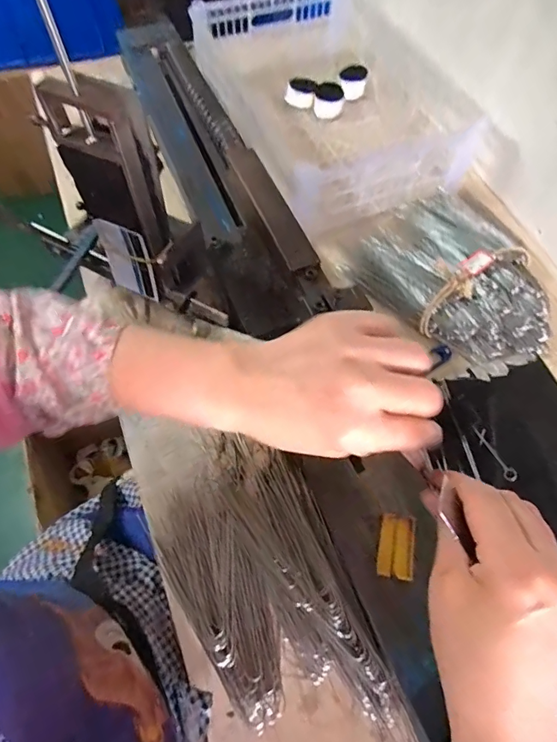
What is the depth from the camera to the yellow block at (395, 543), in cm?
37.8
